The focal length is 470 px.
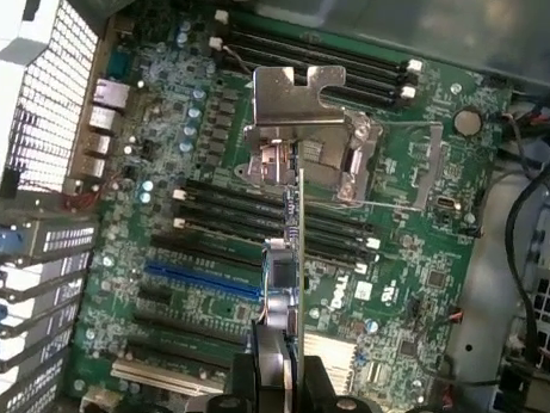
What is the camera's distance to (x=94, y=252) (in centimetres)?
35.5

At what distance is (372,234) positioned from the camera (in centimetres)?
36.3

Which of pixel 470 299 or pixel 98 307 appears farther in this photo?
pixel 470 299

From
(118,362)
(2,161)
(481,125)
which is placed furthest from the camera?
(481,125)

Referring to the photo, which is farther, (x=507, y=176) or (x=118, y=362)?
(x=507, y=176)

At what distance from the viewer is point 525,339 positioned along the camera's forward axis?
369 mm

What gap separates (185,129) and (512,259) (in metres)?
0.25

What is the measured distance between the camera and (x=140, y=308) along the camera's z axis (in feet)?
1.17

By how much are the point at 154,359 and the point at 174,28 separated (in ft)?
0.84

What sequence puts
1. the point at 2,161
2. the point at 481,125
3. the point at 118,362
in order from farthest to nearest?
the point at 481,125 > the point at 118,362 > the point at 2,161

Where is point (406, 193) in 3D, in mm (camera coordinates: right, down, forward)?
(100, -9, 368)

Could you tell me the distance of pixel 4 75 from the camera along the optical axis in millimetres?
205

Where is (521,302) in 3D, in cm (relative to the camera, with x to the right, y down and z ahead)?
(19.6, 7.7, 38.2)

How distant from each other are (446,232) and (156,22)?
0.28 m

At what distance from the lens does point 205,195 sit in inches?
13.93

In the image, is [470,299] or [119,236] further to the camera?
[470,299]

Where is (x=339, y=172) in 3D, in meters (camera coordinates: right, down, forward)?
(0.048, -0.025, 0.363)

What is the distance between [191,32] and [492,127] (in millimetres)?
242

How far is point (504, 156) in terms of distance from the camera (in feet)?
1.24

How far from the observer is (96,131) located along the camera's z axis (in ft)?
1.11

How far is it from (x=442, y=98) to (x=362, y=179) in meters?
0.09

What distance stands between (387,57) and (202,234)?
0.20m

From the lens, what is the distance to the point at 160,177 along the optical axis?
1.173 ft
